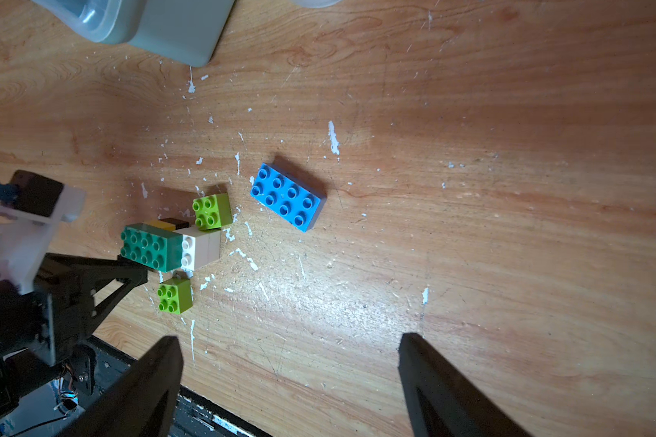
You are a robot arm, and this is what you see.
my fingertips and the blue brick @ 296,203: how far apart? Measure in inches. Return JSON.
=> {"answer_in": 5.4}
From the wrist camera view, is the lime brick @ 173,292 on the gripper's left side? Return JSON.
=> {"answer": true}
How far must you still advance to be level with the lime brick @ 173,292? Measure in inches. Return JSON.
=> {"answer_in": 6.1}
